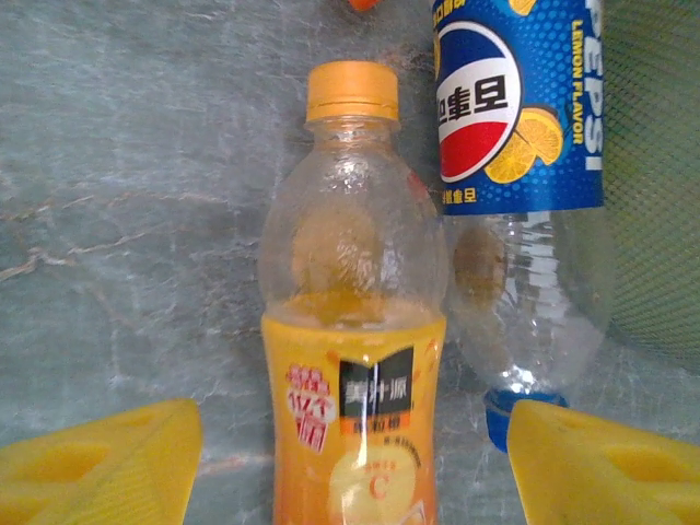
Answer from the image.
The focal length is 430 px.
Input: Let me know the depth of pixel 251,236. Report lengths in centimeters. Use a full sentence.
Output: The camera sees pixel 251,236 at a depth of 16.8 cm.
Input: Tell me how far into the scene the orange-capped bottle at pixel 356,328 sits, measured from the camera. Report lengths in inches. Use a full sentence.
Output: The orange-capped bottle at pixel 356,328 sits 4.8 in from the camera.
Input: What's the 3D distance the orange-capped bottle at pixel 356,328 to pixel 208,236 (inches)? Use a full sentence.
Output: The orange-capped bottle at pixel 356,328 and pixel 208,236 are 3.0 in apart.
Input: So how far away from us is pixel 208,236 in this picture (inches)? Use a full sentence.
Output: The estimated depth of pixel 208,236 from the camera is 6.5 in.
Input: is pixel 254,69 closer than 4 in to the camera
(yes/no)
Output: no
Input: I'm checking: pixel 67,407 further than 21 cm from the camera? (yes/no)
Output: no
